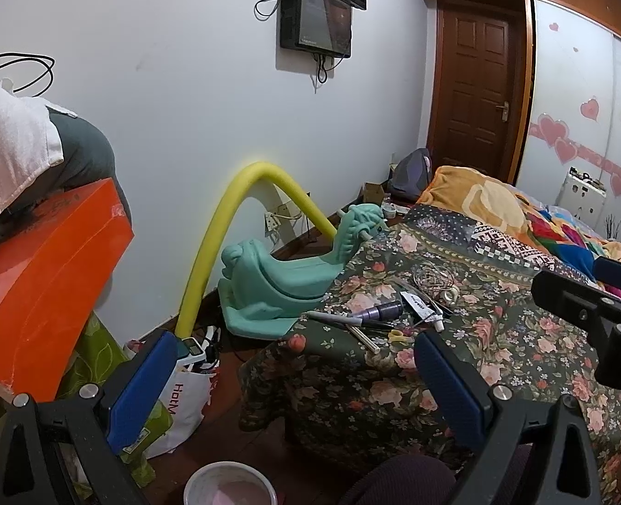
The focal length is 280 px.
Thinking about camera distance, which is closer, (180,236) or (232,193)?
(180,236)

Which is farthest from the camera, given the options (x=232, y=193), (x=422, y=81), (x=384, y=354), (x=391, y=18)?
(x=422, y=81)

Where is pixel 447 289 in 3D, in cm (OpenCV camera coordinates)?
(25.9, 7.0, 48.7)

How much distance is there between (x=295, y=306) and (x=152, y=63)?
0.861 meters

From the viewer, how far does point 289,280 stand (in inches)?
35.86

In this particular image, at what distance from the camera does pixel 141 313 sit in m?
0.787

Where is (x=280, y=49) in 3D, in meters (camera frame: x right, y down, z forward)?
(-0.099, -0.755, 0.854)

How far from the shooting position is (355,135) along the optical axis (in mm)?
1556

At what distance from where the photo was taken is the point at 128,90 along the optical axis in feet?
1.676

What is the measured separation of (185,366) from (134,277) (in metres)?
0.315

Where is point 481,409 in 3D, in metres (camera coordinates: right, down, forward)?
(0.052, 0.047, 0.064)

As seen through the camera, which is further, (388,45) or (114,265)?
(388,45)

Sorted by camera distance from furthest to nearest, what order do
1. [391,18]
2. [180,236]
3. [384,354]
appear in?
[391,18]
[180,236]
[384,354]

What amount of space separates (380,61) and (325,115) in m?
0.739

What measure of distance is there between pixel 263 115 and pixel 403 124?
1.688 meters

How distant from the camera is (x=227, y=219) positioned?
3.011ft

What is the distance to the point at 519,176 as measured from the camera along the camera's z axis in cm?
173.1

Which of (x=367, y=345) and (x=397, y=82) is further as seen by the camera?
(x=397, y=82)

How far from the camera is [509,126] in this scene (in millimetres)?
2060

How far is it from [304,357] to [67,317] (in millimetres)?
304

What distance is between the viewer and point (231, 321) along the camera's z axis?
853mm

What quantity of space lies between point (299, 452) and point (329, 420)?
37.6cm

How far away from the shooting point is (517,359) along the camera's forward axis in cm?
36.8
